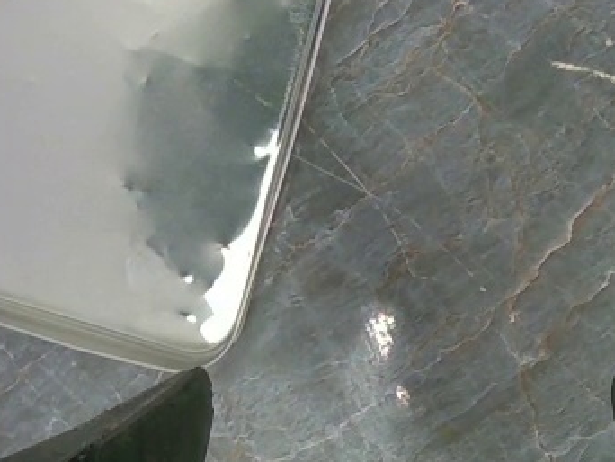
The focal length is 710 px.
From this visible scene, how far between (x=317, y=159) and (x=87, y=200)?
0.083m

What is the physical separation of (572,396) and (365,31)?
0.474ft

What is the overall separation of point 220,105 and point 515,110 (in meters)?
0.101

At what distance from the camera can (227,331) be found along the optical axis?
25.6 centimetres

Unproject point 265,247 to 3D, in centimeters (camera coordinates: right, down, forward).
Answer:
(-1.4, 0.6, 25.4)

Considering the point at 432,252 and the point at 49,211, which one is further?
the point at 49,211

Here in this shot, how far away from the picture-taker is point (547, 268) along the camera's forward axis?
233 millimetres

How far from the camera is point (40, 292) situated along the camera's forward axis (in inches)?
10.64

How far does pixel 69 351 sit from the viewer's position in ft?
0.885

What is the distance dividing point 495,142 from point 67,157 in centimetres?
15.0

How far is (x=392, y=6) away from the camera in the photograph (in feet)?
0.797

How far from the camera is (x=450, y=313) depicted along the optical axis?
241 millimetres

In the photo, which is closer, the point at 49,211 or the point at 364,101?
the point at 364,101

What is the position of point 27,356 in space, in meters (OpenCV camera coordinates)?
(-0.102, 0.047, 0.273)

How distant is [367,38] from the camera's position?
0.245m

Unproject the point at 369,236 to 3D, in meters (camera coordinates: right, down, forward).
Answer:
(0.022, 0.002, 0.246)

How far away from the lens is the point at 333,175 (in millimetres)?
248

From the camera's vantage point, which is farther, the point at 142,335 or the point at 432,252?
the point at 142,335

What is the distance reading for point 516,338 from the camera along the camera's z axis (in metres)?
0.236

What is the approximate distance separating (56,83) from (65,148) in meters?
0.022
